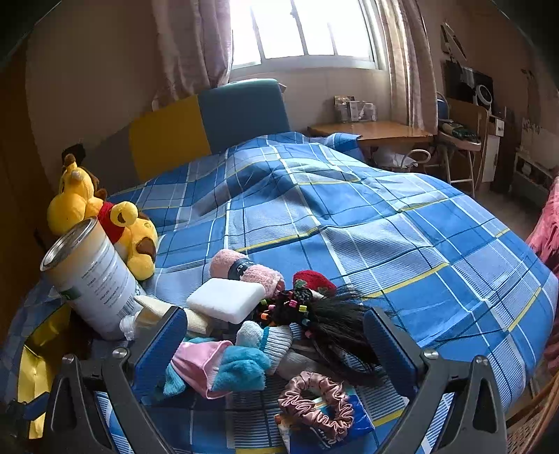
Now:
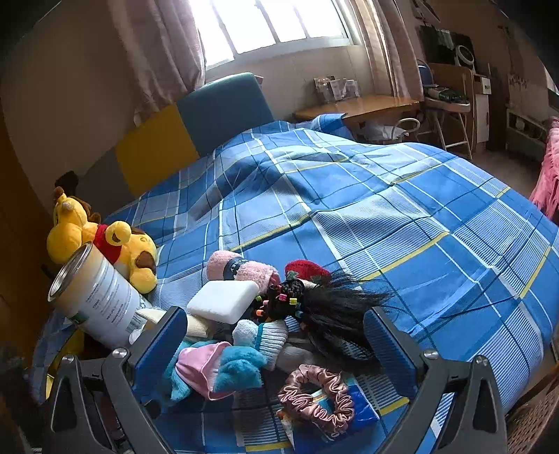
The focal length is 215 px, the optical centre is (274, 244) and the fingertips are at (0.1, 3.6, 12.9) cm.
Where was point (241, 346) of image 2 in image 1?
[246, 347]
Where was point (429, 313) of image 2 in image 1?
[425, 335]
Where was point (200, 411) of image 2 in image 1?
[190, 408]
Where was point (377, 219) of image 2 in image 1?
[383, 242]
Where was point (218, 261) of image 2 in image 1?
[225, 259]
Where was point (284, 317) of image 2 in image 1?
[289, 323]
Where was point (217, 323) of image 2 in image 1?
[217, 321]
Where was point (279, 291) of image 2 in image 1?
[290, 297]
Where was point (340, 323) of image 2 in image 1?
[348, 334]
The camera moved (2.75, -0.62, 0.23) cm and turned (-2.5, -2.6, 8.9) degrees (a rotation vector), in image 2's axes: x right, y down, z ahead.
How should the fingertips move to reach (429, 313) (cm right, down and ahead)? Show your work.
In image 1: (425, 335)
Lens distortion: too large to triangulate
Depth by eye ≈ 18.0 cm
Right of the camera ≈ 16.9 cm
Down from the camera ≈ 7.5 cm
From the fingertips = (right, down, depth) - fingertips = (16.9, 7.5, 18.0) - (0.1, 3.6, 12.9) = (16.8, 3.9, 5.1) cm
Is that point where the fingertips would close? no
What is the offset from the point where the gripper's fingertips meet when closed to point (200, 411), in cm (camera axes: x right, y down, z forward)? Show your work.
In image 1: (190, 408)
Lens distortion: too large to triangulate
Depth by eye ≈ 17.8 cm
Right of the camera ≈ -8.4 cm
Down from the camera ≈ 19.0 cm
From the fingertips = (right, down, depth) - fingertips = (-8.4, 19.0, 17.8) - (0.1, 3.6, 12.9) = (-8.5, 15.4, 4.9) cm
Is that point where the fingertips would close? no
